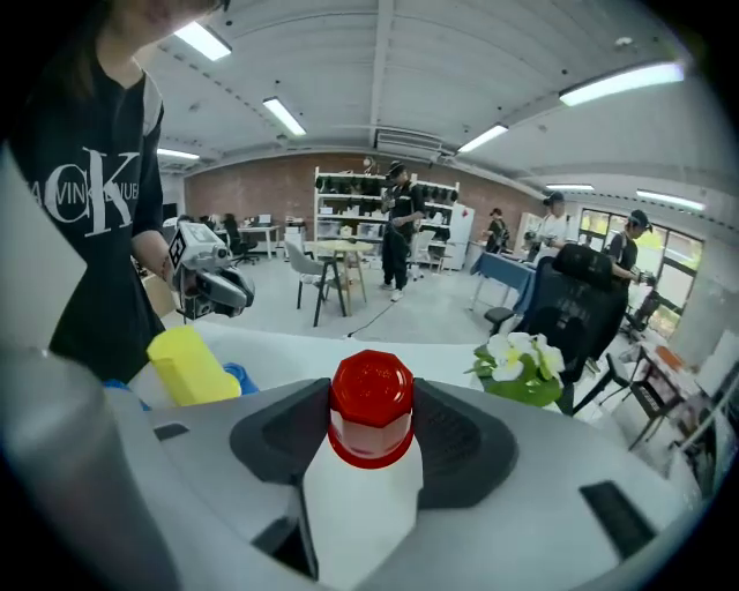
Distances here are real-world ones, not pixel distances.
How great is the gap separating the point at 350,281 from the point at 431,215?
2.695 meters

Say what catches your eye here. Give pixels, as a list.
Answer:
- red cup [373,408]

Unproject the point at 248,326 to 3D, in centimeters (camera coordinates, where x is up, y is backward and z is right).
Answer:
(-31.9, -157.0, -124.3)

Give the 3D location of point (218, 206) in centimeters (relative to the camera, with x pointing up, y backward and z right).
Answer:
(245.4, -361.0, -417.1)

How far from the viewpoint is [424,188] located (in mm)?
3195

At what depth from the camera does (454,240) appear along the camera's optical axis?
143.65 inches

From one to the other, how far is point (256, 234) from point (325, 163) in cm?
247.2

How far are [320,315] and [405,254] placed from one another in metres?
1.325

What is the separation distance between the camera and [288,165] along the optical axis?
3.426 metres

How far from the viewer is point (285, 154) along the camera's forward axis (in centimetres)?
323.4

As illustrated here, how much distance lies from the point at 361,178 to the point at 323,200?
1028 millimetres

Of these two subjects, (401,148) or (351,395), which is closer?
(351,395)

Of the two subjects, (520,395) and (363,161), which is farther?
(363,161)

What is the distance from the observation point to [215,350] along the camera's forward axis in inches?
11.04

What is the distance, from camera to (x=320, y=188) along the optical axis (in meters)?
3.186

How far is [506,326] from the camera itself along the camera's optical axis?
160.5 cm

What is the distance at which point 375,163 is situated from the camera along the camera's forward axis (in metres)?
3.349

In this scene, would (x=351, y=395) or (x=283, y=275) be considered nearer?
(x=351, y=395)
